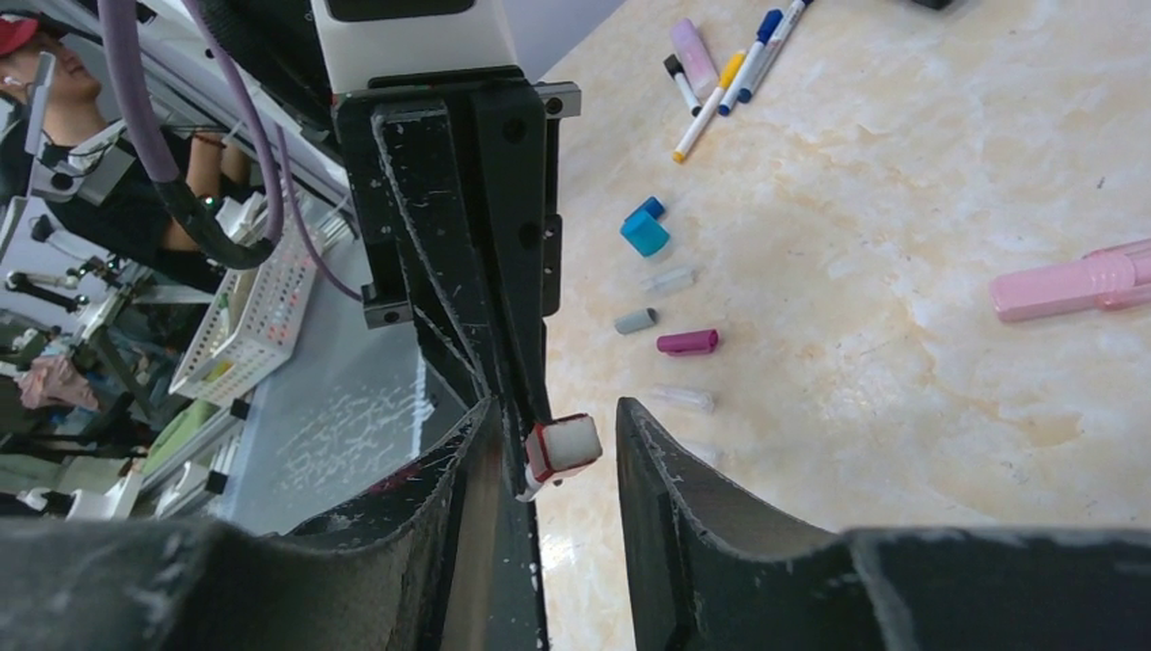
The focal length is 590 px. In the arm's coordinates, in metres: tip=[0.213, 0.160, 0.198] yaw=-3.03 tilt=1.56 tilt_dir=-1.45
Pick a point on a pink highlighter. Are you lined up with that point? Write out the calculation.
Pink highlighter: at (1101, 281)
Where the gripper would land, going straight down: (818, 583)
Error right in the picture ≈ 0.150 m
Error up in the picture ≈ 0.092 m
Picture right, in the arm's axes = (cos(yaw), sin(yaw)) = (cos(-3.03), sin(-3.03)) = (-0.994, -0.111)
Picture up, in the arm's axes = (-sin(yaw), cos(yaw)) = (0.111, -0.994)
Move = error right × picture right + error up × picture up = 0.150 × (-0.994, -0.111) + 0.092 × (0.111, -0.994) = (-0.139, -0.108) m
New position = tip + move = (0.213, 0.160) + (-0.139, -0.108) = (0.074, 0.052) m
Length of the move = √((-0.139)² + (-0.108)²) = 0.176 m
Lined up (within 0.02 m)? 0.176 ≥ 0.02, so no
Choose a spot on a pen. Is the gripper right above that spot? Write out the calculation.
Pen: at (701, 121)
Where the gripper would land, going straight down: (818, 583)
Error right in the picture ≈ 0.002 m
Error up in the picture ≈ 0.362 m
Picture right, in the arm's axes = (cos(yaw), sin(yaw)) = (cos(-3.03), sin(-3.03)) = (-0.994, -0.111)
Picture up, in the arm's axes = (-sin(yaw), cos(yaw)) = (0.111, -0.994)
Move = error right × picture right + error up × picture up = 0.002 × (-0.994, -0.111) + 0.362 × (0.111, -0.994) = (0.038, -0.360) m
New position = tip + move = (0.213, 0.160) + (0.038, -0.360) = (0.251, -0.200) m
Length of the move = √(0.038² + (-0.360)²) = 0.362 m
Lined up (within 0.02 m)? 0.362 ≥ 0.02, so no
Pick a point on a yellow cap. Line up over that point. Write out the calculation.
Yellow cap: at (737, 57)
Where the gripper would land, going straight down: (818, 583)
Error right in the picture ≈ 0.047 m, after correcting for the viewing angle (in raw pixels, the point is left of the landing spot)
Error up in the picture ≈ 0.411 m
Picture right, in the arm's axes = (cos(yaw), sin(yaw)) = (cos(-3.03), sin(-3.03)) = (-0.994, -0.111)
Picture up, in the arm's axes = (-sin(yaw), cos(yaw)) = (0.111, -0.994)
Move = error right × picture right + error up × picture up = 0.047 × (-0.994, -0.111) + 0.411 × (0.111, -0.994) = (-0.001, -0.414) m
New position = tip + move = (0.213, 0.160) + (-0.001, -0.414) = (0.212, -0.254) m
Length of the move = √((-0.001)² + (-0.414)²) = 0.414 m
Lined up before moving (within 0.02 m)? 0.414 ≥ 0.02, so no
